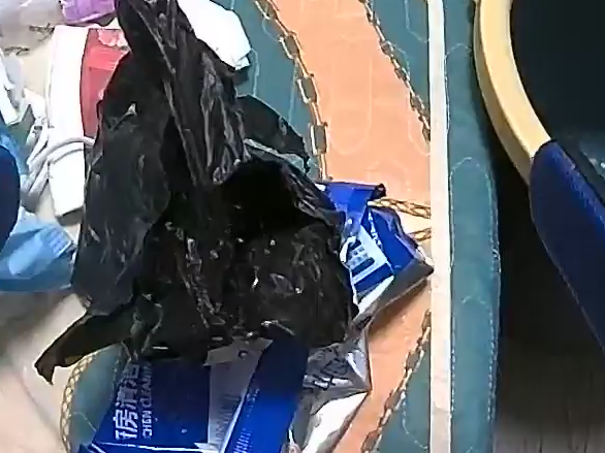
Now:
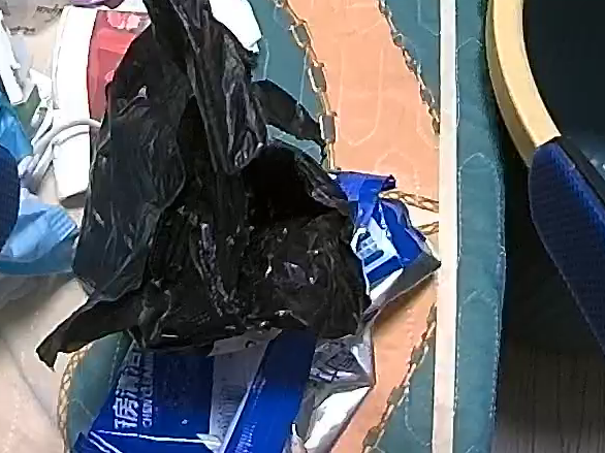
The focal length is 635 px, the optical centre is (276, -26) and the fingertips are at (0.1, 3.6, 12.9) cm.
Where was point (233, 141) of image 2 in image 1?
[211, 158]
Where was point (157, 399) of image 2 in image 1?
[156, 410]
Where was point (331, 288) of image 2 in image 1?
[318, 297]
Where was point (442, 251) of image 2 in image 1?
[435, 257]
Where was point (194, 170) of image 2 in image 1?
[178, 186]
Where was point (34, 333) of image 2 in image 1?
[34, 348]
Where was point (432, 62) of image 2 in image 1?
[420, 69]
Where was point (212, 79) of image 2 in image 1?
[190, 98]
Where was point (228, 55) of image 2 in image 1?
[207, 73]
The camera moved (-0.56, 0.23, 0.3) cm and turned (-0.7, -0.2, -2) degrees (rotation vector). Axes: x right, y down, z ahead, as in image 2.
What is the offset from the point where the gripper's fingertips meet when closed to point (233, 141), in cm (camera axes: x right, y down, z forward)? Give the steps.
Same point in image 1: (211, 158)
Lens distortion: small
Without the rotation = (211, 158) rotated by (0.7, 0.2, 2) degrees = (207, 147)
Disparity in x = 207 - 233 = -26 px
Pixels from centre = 207 - 276 = -69 px
Depth = (focal length * move right - pixels from centre * move ahead) / disparity = (635 * (-0.56) - (-69) * 0.3) / (-26) = (-355.6 - (-20.7)) / (-26) = -334.9 / (-26) = 12.9 cm
Right of the camera = (x - centre x) * depth / focal length = (233 - 276) * 12.9 / 635 = -0.9 cm
Down from the camera = (y - centre y) * depth / focal length = (141 - (-26)) * 12.9 / 635 = 3.4 cm
From the fingertips = (right, down, depth) - fingertips = (-0.9, 3.4, 12.9) - (0.1, 3.6, 12.9) = (-1.0, -0.2, 0.0) cm
Between the fingers? yes
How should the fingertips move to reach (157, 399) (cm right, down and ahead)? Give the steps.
Same point in image 1: (156, 410)
Lens distortion: too large to triangulate
Depth ≈ 17.6 cm
Right of the camera ≈ -4.0 cm
Down from the camera ≈ 14.3 cm
From the fingertips = (right, down, depth) - fingertips = (-4.0, 14.3, 17.6) - (0.1, 3.6, 12.9) = (-4.1, 10.7, 4.7) cm
Between the fingers? no
